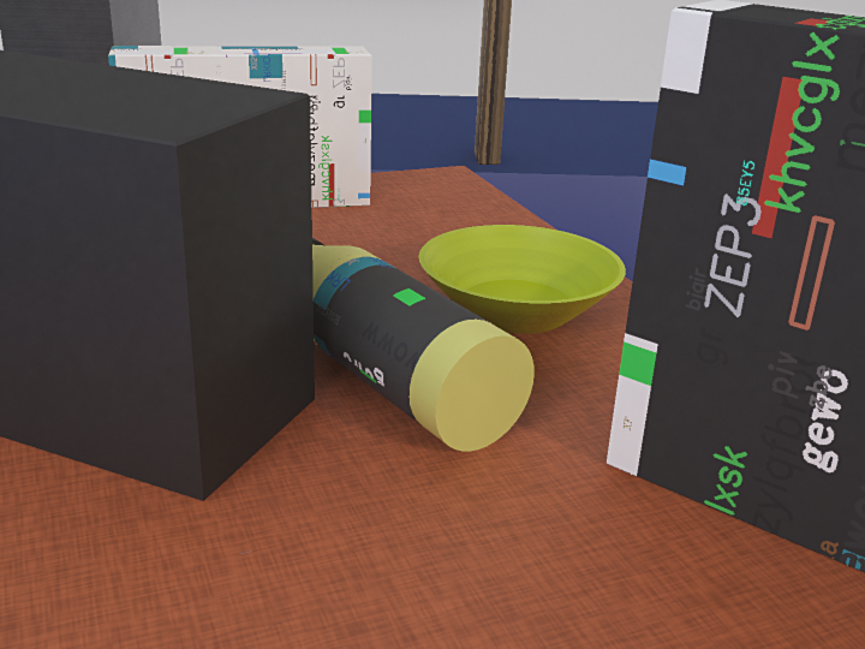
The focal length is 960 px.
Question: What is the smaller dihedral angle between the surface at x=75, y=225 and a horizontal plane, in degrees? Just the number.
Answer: 90

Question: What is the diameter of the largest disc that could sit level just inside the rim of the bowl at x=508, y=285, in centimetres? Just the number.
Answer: 9

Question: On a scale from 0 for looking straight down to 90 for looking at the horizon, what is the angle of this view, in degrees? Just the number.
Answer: 64

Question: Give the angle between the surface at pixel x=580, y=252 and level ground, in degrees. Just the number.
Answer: 50

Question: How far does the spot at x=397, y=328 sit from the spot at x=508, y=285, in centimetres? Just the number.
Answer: 13

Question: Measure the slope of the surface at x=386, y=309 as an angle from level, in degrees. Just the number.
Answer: 35

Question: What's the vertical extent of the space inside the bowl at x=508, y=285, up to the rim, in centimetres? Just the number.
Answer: 2

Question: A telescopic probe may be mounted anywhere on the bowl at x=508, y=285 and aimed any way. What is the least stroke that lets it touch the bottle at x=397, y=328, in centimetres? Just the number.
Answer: 2

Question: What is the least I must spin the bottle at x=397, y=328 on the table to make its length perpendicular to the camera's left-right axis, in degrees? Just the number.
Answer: 38

